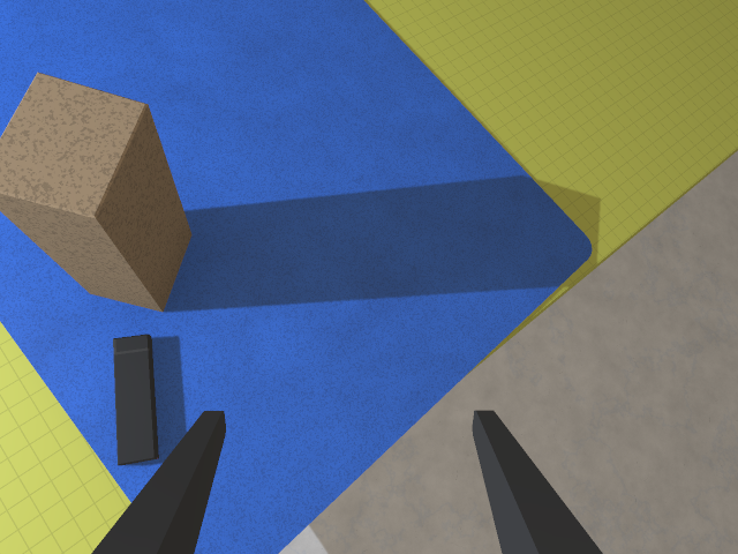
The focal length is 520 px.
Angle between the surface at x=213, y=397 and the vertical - 90°
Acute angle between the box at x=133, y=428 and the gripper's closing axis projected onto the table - 80°
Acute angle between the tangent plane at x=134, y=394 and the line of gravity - 90°
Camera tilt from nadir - 22°
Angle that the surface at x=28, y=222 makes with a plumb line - 0°
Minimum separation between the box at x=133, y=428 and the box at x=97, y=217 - 1.7 centimeters
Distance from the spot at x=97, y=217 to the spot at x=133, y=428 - 14.7 centimeters
